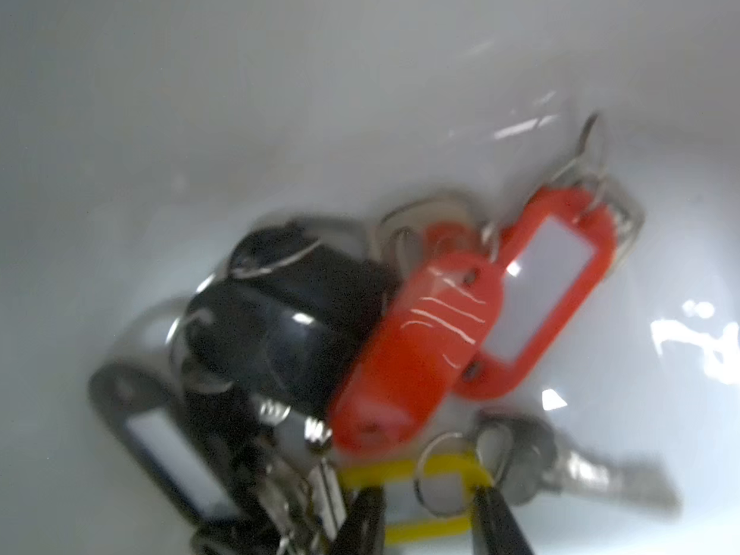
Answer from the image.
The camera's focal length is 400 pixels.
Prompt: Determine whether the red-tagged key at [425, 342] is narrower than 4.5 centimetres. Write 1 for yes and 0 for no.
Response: 1

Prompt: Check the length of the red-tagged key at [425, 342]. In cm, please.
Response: about 4.7 centimetres

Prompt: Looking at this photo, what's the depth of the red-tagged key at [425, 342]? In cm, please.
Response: about 7.9 centimetres

